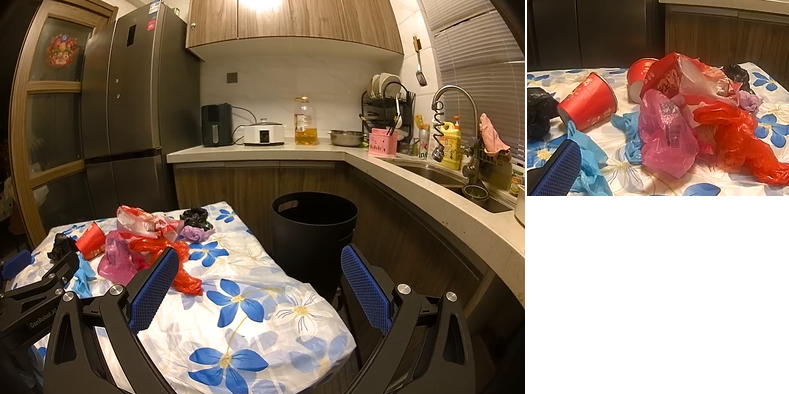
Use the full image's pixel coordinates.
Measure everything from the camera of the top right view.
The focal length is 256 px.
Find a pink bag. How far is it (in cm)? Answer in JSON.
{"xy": [666, 140], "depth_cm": 26.8}
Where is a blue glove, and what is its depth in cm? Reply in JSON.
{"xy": [590, 165], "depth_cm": 26.2}
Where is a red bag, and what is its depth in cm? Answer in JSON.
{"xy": [739, 145], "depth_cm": 30.6}
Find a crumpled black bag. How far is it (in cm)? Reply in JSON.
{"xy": [528, 113], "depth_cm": 31.4}
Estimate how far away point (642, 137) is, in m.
0.321
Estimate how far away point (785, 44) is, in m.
0.998
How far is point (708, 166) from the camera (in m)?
0.328
